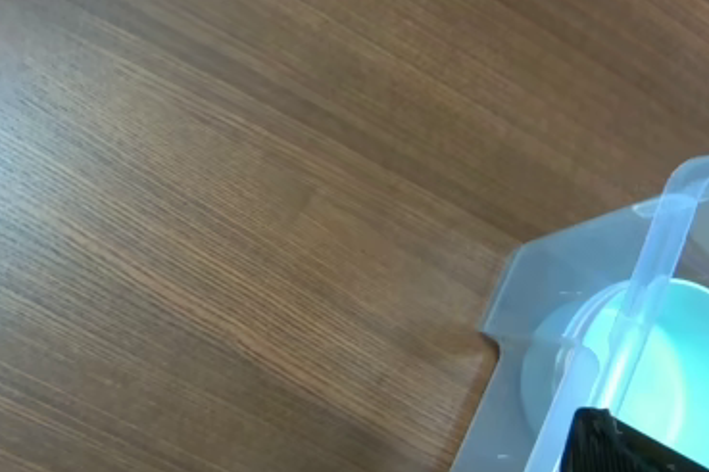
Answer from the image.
lateral offset of the teal bowl @ (700, 373) from the gripper fingers? Use centimetres. Answer: 24.2 cm to the right
Question for the scene: gripper goes 9 cm ahead in its facing direction — is the teal bowl @ (700, 373) still beyond it? Reply YES or NO. Answer: YES
